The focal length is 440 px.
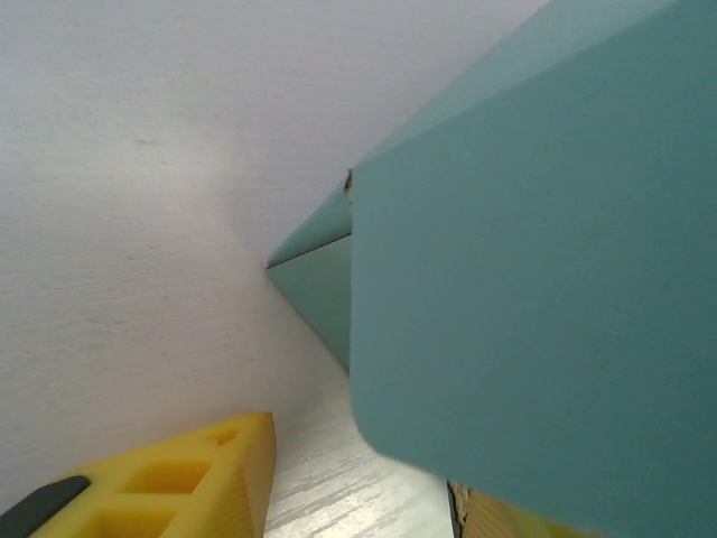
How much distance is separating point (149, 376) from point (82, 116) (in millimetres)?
51

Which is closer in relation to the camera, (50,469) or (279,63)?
(50,469)

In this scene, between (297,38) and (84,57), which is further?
(297,38)

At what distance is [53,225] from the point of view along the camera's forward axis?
0.256 feet

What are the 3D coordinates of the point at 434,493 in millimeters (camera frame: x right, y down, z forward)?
(22, 62, 121)

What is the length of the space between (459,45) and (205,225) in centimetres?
10.9

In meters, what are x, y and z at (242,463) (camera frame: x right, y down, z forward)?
(-0.019, 0.032, 0.073)

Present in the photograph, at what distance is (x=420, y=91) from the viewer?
0.440ft

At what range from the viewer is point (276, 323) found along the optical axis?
100 mm

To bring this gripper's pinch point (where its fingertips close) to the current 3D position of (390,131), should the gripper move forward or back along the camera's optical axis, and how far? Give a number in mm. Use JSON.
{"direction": "forward", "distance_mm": 32}

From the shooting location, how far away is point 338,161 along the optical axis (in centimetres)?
11.4

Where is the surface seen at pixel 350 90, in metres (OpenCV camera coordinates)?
(-0.001, -0.048, 0.119)

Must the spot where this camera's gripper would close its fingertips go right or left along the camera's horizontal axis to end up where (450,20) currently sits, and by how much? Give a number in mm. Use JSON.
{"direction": "right", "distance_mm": 30}

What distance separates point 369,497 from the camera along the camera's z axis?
10.9 cm

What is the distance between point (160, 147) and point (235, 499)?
0.068 metres

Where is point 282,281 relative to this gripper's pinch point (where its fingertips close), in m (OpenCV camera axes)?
(-0.018, -0.032, 0.005)

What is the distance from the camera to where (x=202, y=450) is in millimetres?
73

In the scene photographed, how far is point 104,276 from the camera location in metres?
0.082

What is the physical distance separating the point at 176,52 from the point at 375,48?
57 millimetres

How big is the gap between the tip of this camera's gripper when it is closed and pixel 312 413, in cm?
1.6

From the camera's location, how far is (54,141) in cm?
7.9

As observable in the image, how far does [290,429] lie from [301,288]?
3.3cm

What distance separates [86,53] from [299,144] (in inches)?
1.83

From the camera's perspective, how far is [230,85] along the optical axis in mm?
100

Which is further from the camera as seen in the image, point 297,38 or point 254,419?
point 297,38
